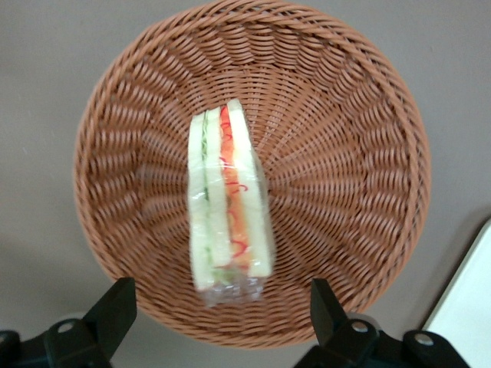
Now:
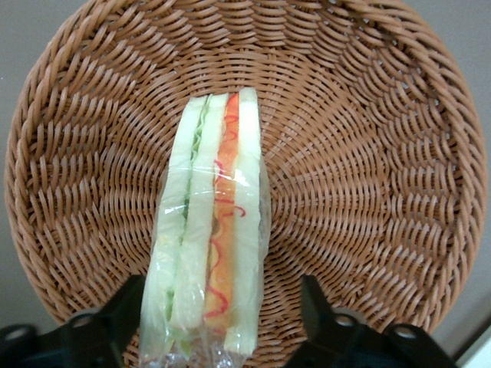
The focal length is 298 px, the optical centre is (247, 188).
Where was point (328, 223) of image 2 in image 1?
[318, 188]
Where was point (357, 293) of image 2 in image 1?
[354, 238]
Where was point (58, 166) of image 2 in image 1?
[109, 188]
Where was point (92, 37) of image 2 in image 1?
[116, 91]
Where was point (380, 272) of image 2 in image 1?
[368, 218]
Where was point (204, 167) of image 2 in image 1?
[213, 163]
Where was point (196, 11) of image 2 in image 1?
[183, 54]
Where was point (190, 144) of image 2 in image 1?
[200, 150]
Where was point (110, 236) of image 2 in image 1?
[155, 234]
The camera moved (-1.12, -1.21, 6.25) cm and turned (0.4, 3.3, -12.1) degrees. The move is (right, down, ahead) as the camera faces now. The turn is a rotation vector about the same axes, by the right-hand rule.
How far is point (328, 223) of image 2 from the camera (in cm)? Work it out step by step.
In image 1: (318, 188)
Lens distortion: small
Corrected for the turn = (318, 188) rotated by (-0.4, -3.3, 12.1) degrees = (298, 203)
Shift in x = 298 − 328 = -30 px
Pixels from centre = 298 − 247 = 51 px
Depth = (focal length × move right − pixels from centre × move ahead) / shift = (298 × (-1.12) − 51 × 6.25) / (-30) = (-333.76 − 318.75) / (-30) = -652.51 / (-30) = 21.8 cm
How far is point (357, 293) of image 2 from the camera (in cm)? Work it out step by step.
In image 1: (354, 238)
Lens distortion: small
Corrected for the turn = (354, 238) rotated by (-0.4, -3.3, 12.1) degrees = (322, 258)
Shift in x = 322 − 357 = -35 px
Pixels from centre = 322 − 247 = 75 px
Depth = (focal length × move right − pixels from centre × move ahead) / shift = (298 × (-1.12) − 75 × 6.25) / (-35) = (-333.76 − 468.75) / (-35) = -802.51 / (-35) = 22.9 cm
